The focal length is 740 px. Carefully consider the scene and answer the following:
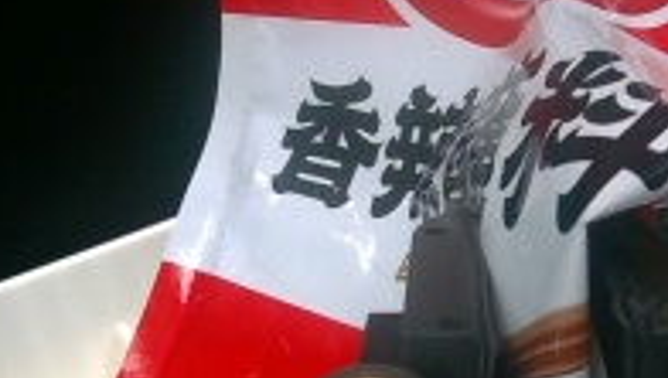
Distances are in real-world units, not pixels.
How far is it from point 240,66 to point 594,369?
0.382 feet

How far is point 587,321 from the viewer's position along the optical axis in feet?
0.241

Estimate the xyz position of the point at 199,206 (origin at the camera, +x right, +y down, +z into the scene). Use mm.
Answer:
(-29, 4, 176)

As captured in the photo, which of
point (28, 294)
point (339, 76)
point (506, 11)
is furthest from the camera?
point (28, 294)

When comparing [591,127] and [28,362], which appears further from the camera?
[28,362]

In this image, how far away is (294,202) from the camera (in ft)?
0.531

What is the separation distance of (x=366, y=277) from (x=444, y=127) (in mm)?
33

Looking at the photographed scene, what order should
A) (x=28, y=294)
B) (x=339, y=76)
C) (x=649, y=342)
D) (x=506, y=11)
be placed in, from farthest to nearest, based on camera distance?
(x=28, y=294) → (x=339, y=76) → (x=506, y=11) → (x=649, y=342)

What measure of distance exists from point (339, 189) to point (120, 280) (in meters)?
0.172

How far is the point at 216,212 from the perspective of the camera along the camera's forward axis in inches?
6.80

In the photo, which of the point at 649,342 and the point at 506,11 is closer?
the point at 649,342

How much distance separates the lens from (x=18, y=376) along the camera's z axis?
0.290 m

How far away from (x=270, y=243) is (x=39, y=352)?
0.166 metres

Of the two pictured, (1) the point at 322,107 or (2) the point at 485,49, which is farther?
(1) the point at 322,107

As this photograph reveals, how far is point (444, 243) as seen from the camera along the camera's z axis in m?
0.093

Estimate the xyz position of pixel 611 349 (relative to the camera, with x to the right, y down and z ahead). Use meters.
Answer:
(0.028, 0.016, 0.071)

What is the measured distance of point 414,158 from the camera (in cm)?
14.4

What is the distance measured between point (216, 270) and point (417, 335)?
10.3 centimetres

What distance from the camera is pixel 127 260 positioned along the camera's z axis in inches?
11.89

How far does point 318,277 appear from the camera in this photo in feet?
0.501

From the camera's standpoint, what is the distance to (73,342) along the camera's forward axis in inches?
11.72

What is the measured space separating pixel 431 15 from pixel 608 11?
46mm

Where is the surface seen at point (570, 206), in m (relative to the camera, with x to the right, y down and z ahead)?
(0.025, 0.002, 0.075)
